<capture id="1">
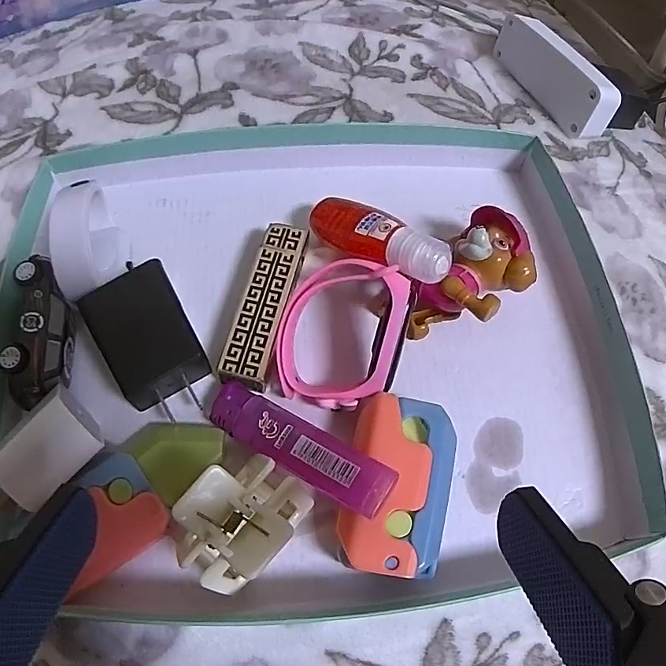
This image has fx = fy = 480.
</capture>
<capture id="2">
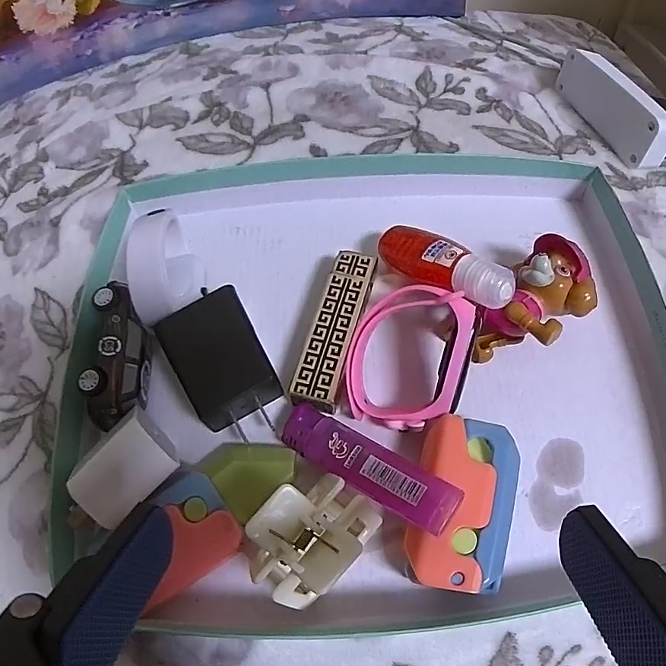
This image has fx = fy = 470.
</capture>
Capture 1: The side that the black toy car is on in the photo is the left.
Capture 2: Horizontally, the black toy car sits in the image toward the left.
